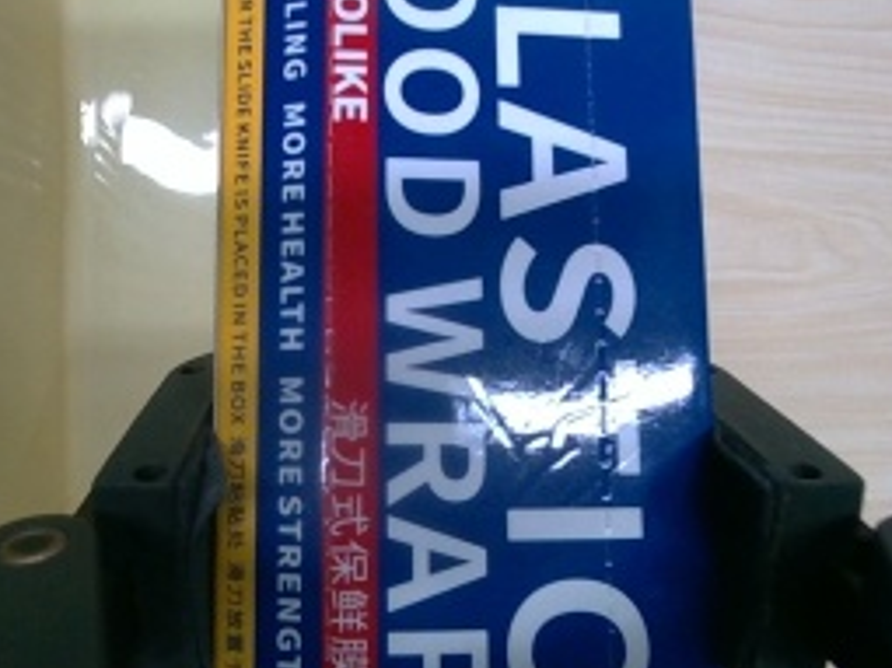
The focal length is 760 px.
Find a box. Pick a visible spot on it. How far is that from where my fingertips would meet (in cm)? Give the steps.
Where the fingertips would meet: at (429, 407), depth ≈ 11.4 cm
Box: at (463, 334), depth ≈ 8.3 cm
Ahead = object depth - fingertip depth = 8.3 - 11.4 = -3.1 cm
Right of the fingertips ≈ 0.1 cm
Down from the fingertips ≈ -1.0 cm
Distance = sqrt(ahead^2 + right^2 + down^2) = sqrt((-3.1)^2 + 0.1^2 + (-1.0)^2) = 3.3 cm
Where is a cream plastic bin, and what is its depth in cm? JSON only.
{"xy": [33, 250], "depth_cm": 29.2}
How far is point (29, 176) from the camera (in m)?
0.286
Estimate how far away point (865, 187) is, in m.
0.387
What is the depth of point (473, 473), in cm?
8.1
